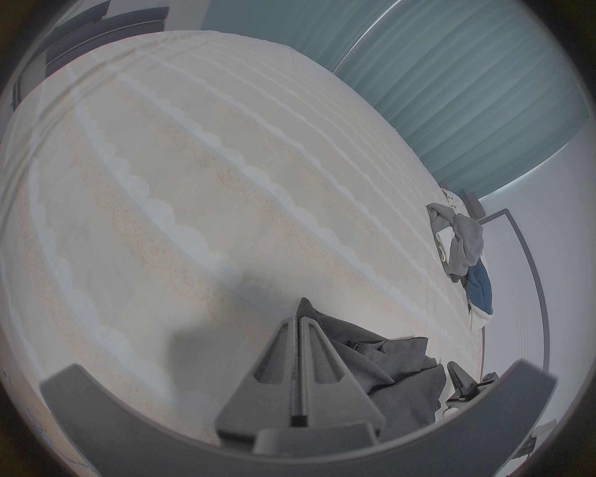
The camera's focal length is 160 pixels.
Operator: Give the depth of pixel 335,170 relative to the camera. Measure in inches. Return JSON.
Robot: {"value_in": 7.8}
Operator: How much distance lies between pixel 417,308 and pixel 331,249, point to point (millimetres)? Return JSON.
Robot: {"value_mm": 174}
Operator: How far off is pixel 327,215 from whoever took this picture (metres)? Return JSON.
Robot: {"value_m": 0.158}
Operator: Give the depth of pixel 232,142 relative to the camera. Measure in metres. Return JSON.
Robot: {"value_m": 0.134}
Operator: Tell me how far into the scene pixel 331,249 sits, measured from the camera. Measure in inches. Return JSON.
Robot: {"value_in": 5.7}
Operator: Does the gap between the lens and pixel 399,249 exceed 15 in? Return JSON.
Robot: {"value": false}
